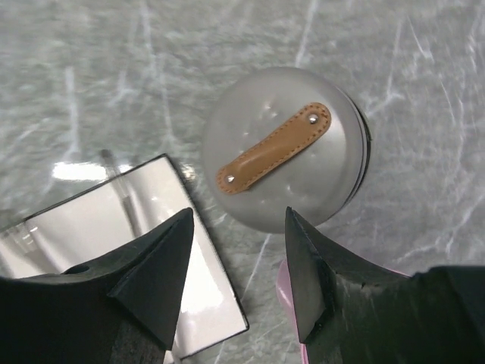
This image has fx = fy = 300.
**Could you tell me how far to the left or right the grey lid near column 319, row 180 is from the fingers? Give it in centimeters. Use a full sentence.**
I need to move sideways to line up with the grey lid near column 319, row 180, and the move is 5 centimeters right.

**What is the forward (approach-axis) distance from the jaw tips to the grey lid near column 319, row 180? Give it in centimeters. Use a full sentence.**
The forward distance from the fingertips along the tool axis to the grey lid near column 319, row 180 is 4 centimeters.

